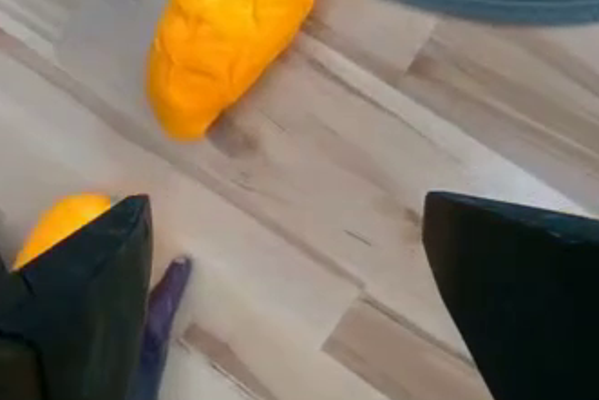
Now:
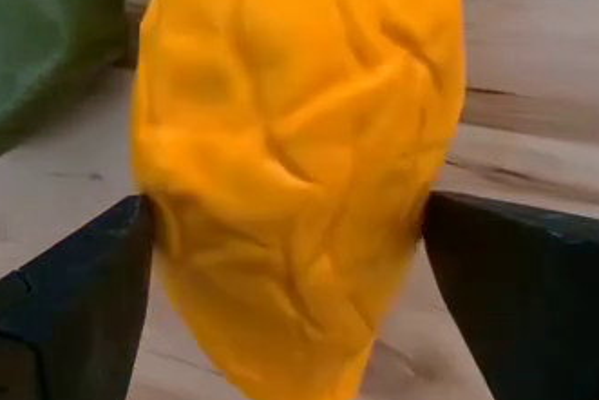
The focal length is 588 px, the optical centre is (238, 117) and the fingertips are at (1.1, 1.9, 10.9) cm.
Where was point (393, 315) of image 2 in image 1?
[244, 106]
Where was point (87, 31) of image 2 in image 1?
out of view
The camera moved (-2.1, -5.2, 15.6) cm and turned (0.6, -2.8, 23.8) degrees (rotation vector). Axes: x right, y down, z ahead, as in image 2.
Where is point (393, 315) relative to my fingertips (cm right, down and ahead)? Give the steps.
Match in image 1: (244, 106)
Lens distortion: small
Corrected for the turn = (244, 106) rotated by (-0.6, 2.8, -23.8) degrees = (268, 105)
Shift in y = 105 - 315 = -210 px
Pixels from centre = 105 - 117 = -12 px
Depth = (focal length * move down - pixels from centre * move ahead) / shift = (588 * (-5.2) - (-12) * 15.6) / (-210) = (-3057.6 - (-187.2)) / (-210) = -2870.4 / (-210) = 13.7 cm
Right of the camera = (x - centre x) * depth / focal length = (393 - 238) * 13.7 / 588 = 3.6 cm
Down from the camera = (y - centre y) * depth / focal length = (315 - 117) * 13.7 / 588 = 4.6 cm
From the fingertips = (right, down, depth) - fingertips = (3.6, 4.6, 13.7) - (1.1, 1.9, 10.9) = (2.5, 2.7, 2.8) cm
If I closed now, would that point be between the fingertips? no
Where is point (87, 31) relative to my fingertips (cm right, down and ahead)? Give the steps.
Match in image 1: out of view, so can't triangulate
Depth ~ 11.8 cm
Right of the camera = (x - centre x) * depth / focal length = (87 - 238) * 11.8 / 588 = -3.0 cm
Down from the camera = (y - centre y) * depth / focal length = (31 - 117) * 11.8 / 588 = -1.7 cm
From the fingertips = (right, down, depth) - fingertips = (-3.0, -1.7, 11.8) - (1.1, 1.9, 10.9) = (-4.1, -3.6, 0.9) cm
If I closed now, would that point be between the fingertips? no
